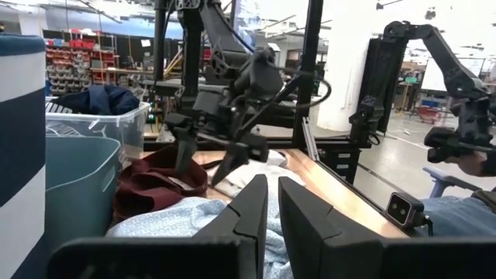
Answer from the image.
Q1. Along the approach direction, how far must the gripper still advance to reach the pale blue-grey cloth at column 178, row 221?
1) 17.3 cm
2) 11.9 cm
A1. 1

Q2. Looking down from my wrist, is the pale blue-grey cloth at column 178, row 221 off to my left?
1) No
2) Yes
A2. 2

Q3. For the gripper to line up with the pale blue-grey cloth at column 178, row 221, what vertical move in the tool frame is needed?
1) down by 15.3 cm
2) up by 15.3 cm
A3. 1

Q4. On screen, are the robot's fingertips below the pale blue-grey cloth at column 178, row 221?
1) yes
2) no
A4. 2

